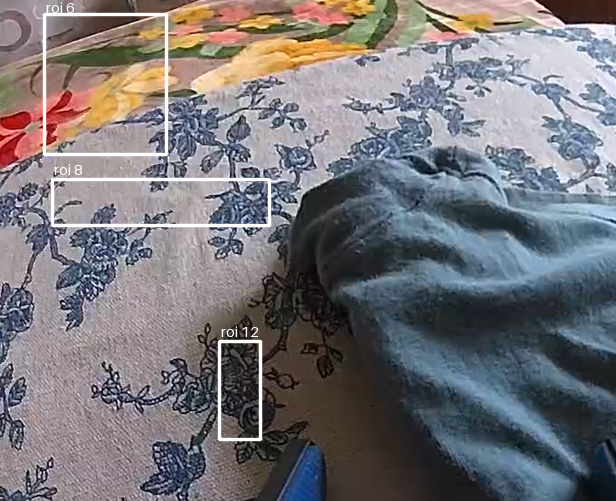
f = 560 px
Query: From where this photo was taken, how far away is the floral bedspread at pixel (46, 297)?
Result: 6.9 inches
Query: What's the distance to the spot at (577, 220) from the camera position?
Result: 5.8 inches
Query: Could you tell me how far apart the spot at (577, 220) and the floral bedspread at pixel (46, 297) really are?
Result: 6.7 inches
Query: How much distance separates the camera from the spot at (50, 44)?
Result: 62.1 inches
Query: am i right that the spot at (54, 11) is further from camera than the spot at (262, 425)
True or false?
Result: True
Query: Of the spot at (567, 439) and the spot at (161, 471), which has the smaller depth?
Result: The spot at (567, 439)
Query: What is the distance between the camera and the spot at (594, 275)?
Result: 5.0 inches
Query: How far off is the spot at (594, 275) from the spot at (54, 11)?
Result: 71.8 inches
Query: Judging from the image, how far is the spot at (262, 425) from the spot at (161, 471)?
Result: 1.1 inches
